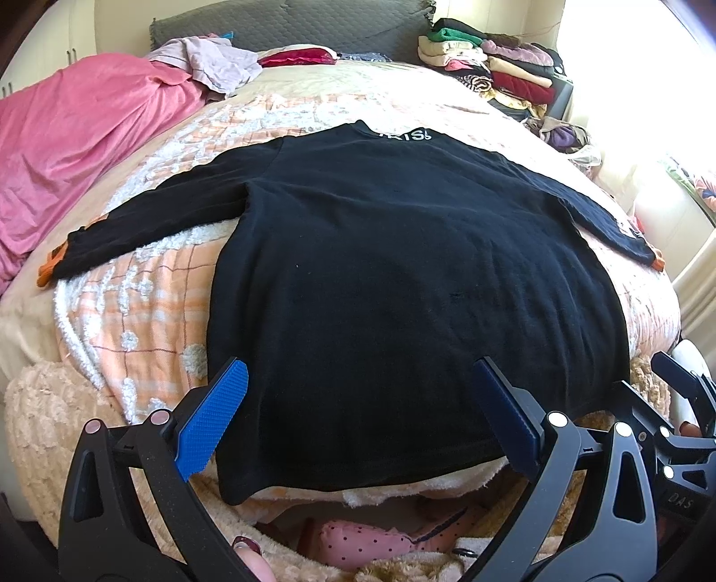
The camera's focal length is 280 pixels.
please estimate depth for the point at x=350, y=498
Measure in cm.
17.9 centimetres, roughly.
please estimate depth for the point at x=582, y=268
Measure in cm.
24.4 centimetres, roughly.
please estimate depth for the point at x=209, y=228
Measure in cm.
23.9 centimetres, roughly.
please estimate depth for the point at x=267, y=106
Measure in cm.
50.5 centimetres, roughly.
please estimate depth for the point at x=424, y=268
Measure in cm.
21.7 centimetres, roughly.
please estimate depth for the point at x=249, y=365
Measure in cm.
16.2 centimetres, roughly.
